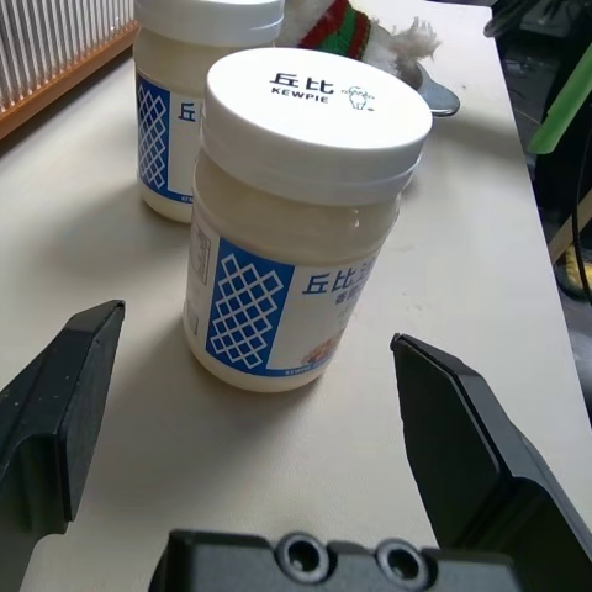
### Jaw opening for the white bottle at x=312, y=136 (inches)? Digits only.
2.2

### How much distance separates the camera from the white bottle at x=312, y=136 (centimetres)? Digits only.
11.5

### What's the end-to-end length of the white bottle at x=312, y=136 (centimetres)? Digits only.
11.0

